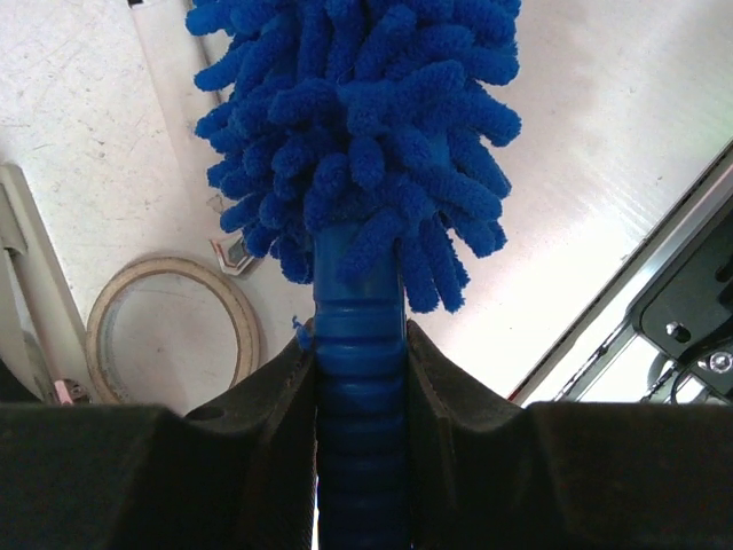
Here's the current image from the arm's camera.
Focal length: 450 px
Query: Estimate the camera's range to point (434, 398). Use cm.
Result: 8.3 centimetres.
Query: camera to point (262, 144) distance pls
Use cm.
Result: 11.1 centimetres.
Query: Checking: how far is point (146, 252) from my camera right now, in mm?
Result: 237 millimetres.
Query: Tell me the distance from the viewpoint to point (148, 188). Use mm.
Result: 234 millimetres.
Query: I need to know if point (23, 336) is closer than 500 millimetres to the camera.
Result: Yes.
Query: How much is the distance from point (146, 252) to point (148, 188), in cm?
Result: 3.4 centimetres.
